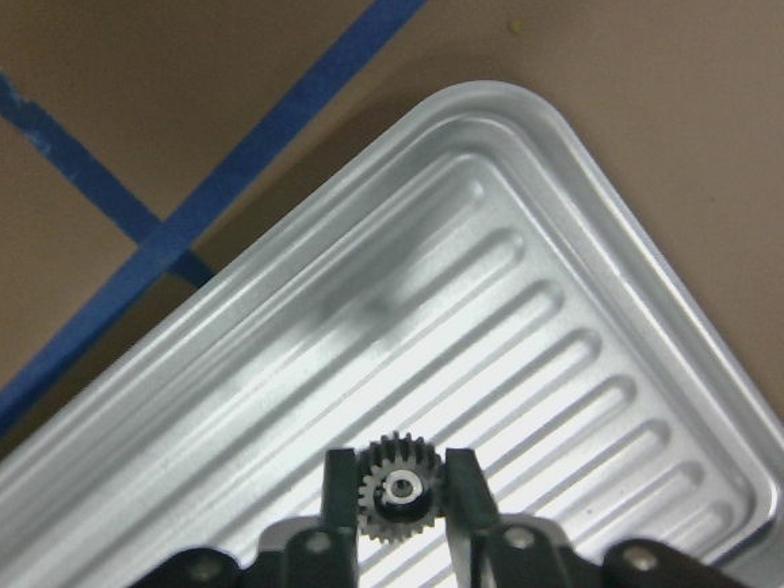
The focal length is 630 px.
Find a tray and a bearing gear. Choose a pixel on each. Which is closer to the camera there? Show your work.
Tray: at (466, 293), depth ≈ 18.7 cm
Bearing gear: at (400, 466), depth ≈ 14.5 cm
Comparison: 14.5 < 18.7
Closer to the camera: bearing gear
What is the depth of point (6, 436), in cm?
19.2
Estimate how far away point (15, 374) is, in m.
0.188
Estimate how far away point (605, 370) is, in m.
0.195
